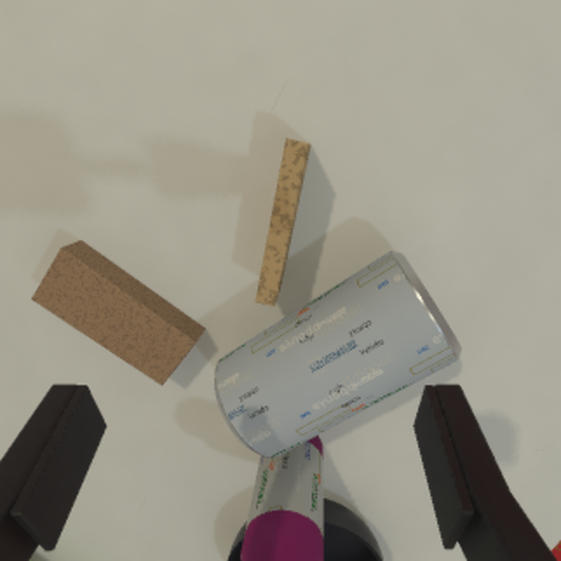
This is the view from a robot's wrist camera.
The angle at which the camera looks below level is 72°.
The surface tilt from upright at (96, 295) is 90°.
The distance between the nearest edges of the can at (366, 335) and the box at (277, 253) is 0.011 m.
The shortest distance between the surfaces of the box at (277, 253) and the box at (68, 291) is 0.051 m.
